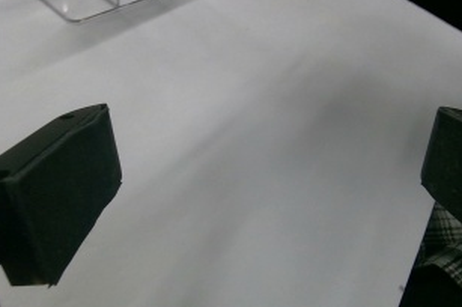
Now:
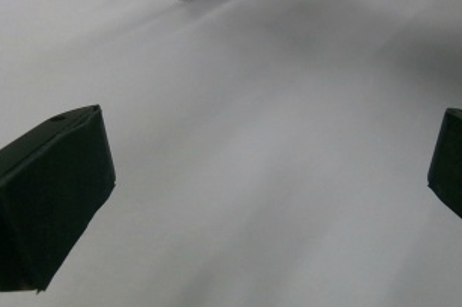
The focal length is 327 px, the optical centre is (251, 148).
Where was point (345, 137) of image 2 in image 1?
[241, 187]
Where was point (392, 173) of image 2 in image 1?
[284, 225]
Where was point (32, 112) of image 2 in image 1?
out of view
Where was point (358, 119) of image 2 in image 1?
[255, 167]
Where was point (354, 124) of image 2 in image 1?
[251, 172]
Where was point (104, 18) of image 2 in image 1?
out of view
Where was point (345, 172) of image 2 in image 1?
[238, 226]
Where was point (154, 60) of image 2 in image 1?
[28, 95]
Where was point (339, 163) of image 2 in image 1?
[233, 216]
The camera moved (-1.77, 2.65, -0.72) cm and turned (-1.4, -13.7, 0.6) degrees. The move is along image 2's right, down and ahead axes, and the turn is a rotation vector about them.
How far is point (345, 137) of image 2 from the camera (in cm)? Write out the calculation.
Match in image 1: (241, 187)
Lens distortion: small
Without the rotation = (241, 187) rotated by (1.4, 13.7, -0.6) degrees = (321, 179)
Parallax in y = 179 − 137 = 42 px
Pixels from centre = 179 − 148 = 31 px
Depth = (focal length × move down − pixels from centre × move ahead) ÷ parallax = (327 × 2.65 − 31 × (-0.72)) ÷ 42 = (866.55 − (-22.32)) ÷ 42 = 888.87 ÷ 42 = 21.2 cm
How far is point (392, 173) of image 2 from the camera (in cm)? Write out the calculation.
Match in image 1: (284, 225)
Lens distortion: small
Without the rotation = (284, 225) rotated by (1.4, 13.7, -0.6) degrees = (367, 220)
Parallax in y = 220 − 173 = 47 px
Pixels from centre = 220 − 148 = 72 px
Depth = (focal length × move down − pixels from centre × move ahead) ÷ parallax = (327 × 2.65 − 72 × (-0.72)) ÷ 47 = (866.55 − (-51.84)) ÷ 47 = 918.39 ÷ 47 = 19.5 cm
